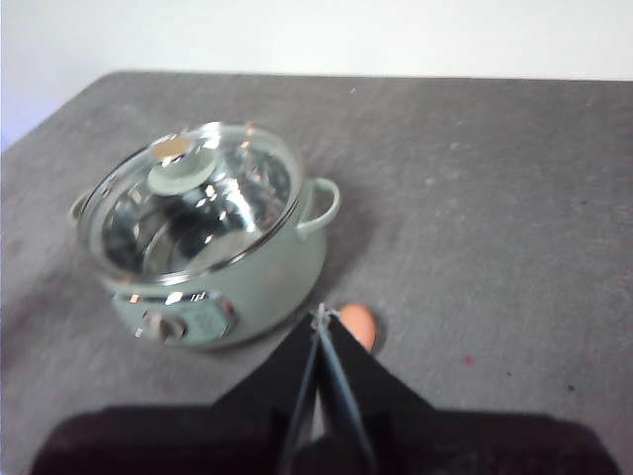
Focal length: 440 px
nearest pick (the pot located at column 267, row 271, the spot at column 341, row 383): spot at column 341, row 383
viewer distance to the spot at column 582, row 362 (cm): 41.1
the egg located at column 359, row 324 observed depth (cm): 43.8
the spot at column 593, row 351 vs the spot at column 350, row 127 closest: spot at column 593, row 351
estimated depth of the spot at column 519, row 297 (cm): 46.7
